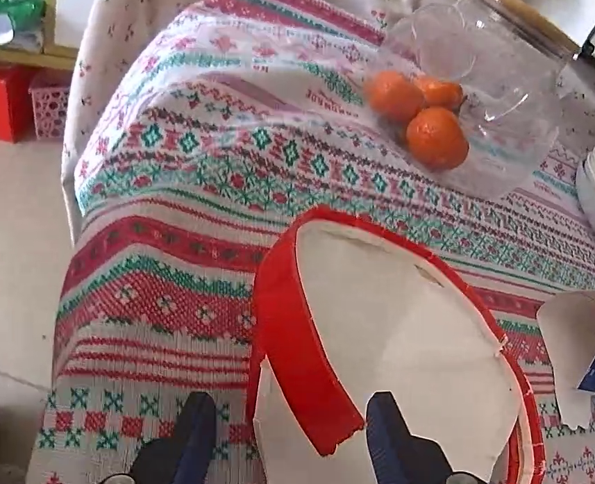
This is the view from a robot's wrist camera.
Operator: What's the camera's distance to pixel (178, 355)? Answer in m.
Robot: 0.124 m.
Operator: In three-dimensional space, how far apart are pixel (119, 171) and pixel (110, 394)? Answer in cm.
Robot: 10.3 cm.
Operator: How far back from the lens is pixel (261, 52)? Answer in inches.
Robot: 10.5 in.
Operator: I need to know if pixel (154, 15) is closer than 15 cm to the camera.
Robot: No.
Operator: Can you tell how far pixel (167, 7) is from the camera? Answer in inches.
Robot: 13.3 in.
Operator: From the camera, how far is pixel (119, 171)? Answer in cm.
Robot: 17.5 cm.
